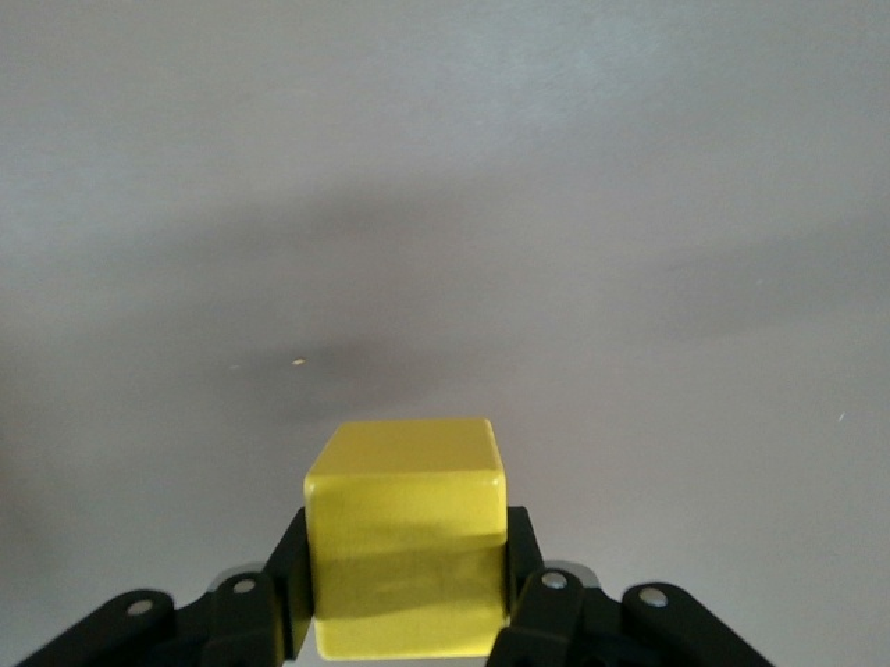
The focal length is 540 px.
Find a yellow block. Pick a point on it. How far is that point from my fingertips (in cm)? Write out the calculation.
Where the fingertips would meet: at (412, 531), depth ≈ 16.4 cm
Yellow block: at (406, 496), depth ≈ 12.8 cm
Forward = object depth − fingertip depth = 12.8 − 16.4 = -3.6 cm
Right of the fingertips ≈ 0.1 cm
Down from the fingertips ≈ -2.1 cm
Total distance = √(forward² + right² + down²) = √((-3.6)² + 0.1² + (-2.1)²) = 4.2 cm
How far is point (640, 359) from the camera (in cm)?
37.0
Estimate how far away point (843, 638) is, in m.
0.461
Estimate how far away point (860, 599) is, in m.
0.446
